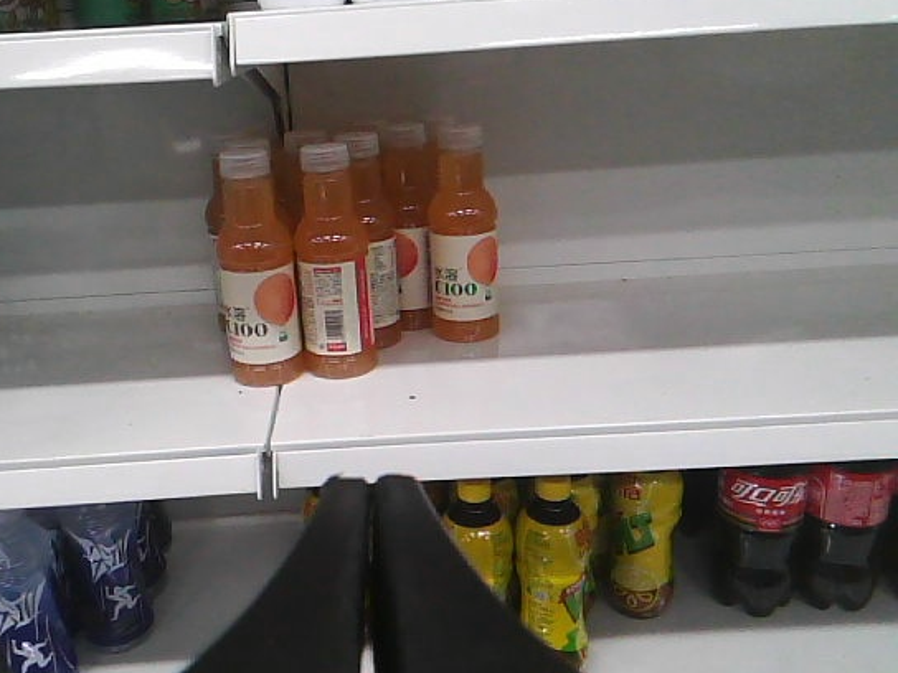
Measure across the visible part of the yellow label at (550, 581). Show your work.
Real size ~ 5.4 cm
Opposite edges: (521, 582), (583, 581)
Size in pixels = sqrt((583 - 521)**2 + (582 - 581)**2) = 62 px
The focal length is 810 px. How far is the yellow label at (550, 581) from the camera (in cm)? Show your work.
Distance = focal length * real size / size in pixels = 810 * 5.4 / 62 = 70.5 cm
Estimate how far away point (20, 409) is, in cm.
69.1
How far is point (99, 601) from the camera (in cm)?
81.6
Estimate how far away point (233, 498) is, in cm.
103.4
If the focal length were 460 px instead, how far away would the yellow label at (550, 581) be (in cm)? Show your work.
Distance = focal length * real size / size in pixels = 460 * 5.4 / 62 = 40.1 cm
